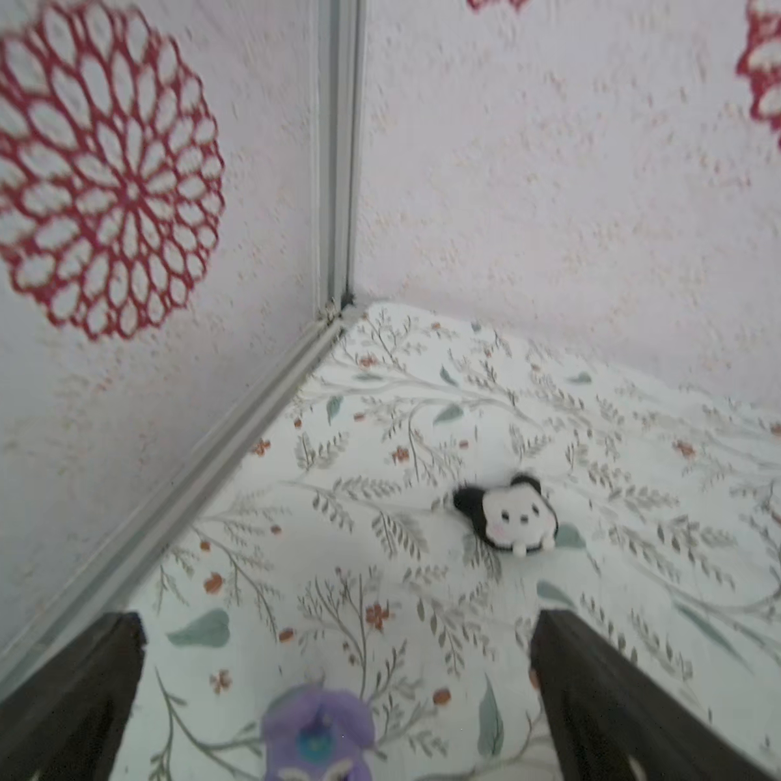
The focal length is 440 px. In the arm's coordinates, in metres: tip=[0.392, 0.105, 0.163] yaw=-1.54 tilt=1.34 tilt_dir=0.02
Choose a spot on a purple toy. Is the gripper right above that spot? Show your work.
Purple toy: at (317, 735)
Going straight down, the gripper lands at: (335, 760)
Offset right in the picture ≈ -0.007 m
Offset up in the picture ≈ 0.006 m
Picture right, in the arm's axes = (cos(yaw), sin(yaw)) = (cos(-1.54), sin(-1.54)) = (0.031, -1.000)
Picture up, in the arm's axes = (-sin(yaw), cos(yaw)) = (1.000, 0.031)
Move = offset right × picture right + offset up × picture up = -0.007 × (0.031, -1.000) + 0.006 × (1.000, 0.031) = (0.006, 0.007) m
Target = tip + move = (0.392, 0.105) + (0.006, 0.007) = (0.398, 0.112) m
Length of the move = √(0.006² + 0.007²) = 0.009 m
Lined up (within 0.02 m)? 0.009 < 0.02, so yes
